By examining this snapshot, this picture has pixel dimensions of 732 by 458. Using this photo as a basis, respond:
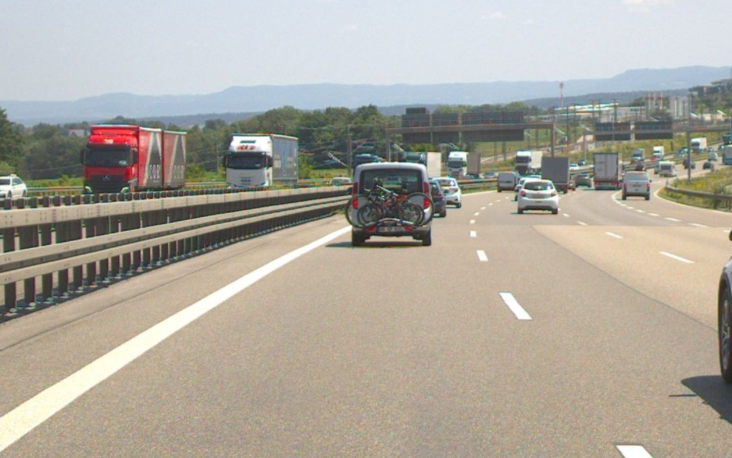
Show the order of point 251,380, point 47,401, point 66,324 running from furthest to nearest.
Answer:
1. point 66,324
2. point 251,380
3. point 47,401

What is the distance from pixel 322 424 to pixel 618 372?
4.66 m

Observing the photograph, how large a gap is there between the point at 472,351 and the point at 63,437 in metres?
7.23

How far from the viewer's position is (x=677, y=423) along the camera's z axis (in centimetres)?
1504

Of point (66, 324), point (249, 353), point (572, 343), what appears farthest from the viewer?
point (66, 324)

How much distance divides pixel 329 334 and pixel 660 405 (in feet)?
24.0

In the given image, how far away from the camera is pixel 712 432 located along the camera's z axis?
47.9 ft

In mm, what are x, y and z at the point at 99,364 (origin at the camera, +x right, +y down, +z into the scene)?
(-2138, 1080, 19218)

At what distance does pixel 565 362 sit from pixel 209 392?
3.70 m

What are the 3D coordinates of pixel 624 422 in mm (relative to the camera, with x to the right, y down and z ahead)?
(1617, 1200, 14924)

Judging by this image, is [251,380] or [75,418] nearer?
[75,418]

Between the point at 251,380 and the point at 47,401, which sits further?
the point at 251,380

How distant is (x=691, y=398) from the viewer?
16721mm

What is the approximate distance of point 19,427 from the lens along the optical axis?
14.6m

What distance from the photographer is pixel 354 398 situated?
1653cm

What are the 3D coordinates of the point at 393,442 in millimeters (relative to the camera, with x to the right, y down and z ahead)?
(162, 1228, 13849)

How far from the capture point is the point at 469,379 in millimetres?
17978

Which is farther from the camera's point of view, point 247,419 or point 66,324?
point 66,324

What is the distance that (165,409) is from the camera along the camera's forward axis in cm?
1577

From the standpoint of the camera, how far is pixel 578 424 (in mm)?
14953

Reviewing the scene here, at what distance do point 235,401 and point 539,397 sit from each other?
2.13 meters

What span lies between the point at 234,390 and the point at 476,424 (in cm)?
270

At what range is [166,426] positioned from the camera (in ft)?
48.2
